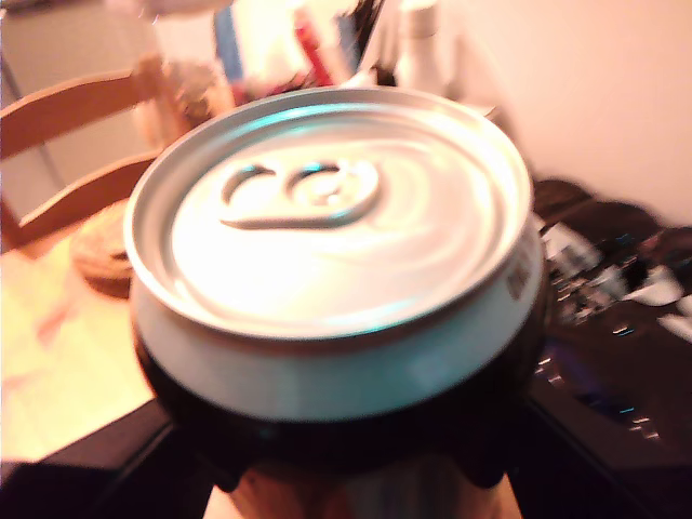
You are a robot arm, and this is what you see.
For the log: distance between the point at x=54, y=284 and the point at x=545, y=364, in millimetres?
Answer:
Roughly 570 millimetres
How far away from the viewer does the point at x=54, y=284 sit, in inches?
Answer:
Roughly 23.8 inches
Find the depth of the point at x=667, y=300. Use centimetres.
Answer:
Roughly 37.1 centimetres
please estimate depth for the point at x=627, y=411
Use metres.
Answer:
Roughly 0.298 metres
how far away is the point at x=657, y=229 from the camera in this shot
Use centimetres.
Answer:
Roughly 43.6 centimetres
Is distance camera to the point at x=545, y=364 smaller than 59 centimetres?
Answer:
Yes
